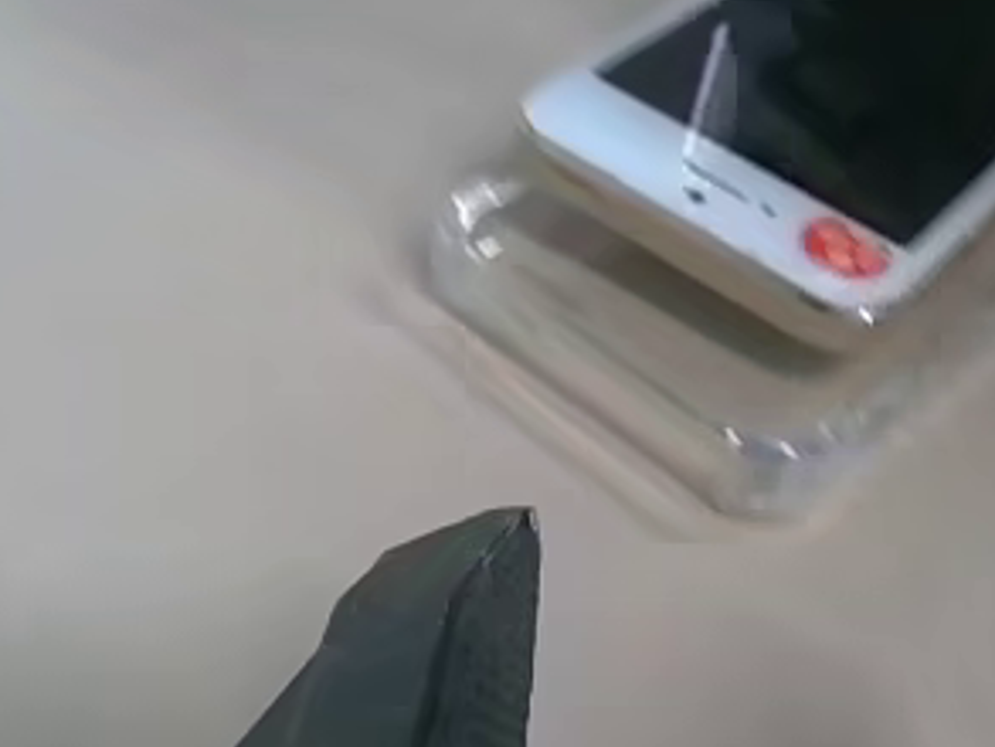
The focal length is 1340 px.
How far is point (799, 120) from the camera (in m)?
0.179
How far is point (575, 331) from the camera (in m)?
0.171
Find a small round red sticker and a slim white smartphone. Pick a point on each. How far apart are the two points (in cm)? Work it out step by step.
Small round red sticker: at (837, 249), depth ≈ 16.3 cm
Slim white smartphone: at (813, 130), depth ≈ 17.8 cm
Difference across the image ≈ 1.9 cm
Depth difference = 17.8 - 16.3 = 1.5 cm
Total distance = √(difference across the image² + depth difference²) = √(1.9² + 1.5²) = 2.4 cm
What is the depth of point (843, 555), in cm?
15.4
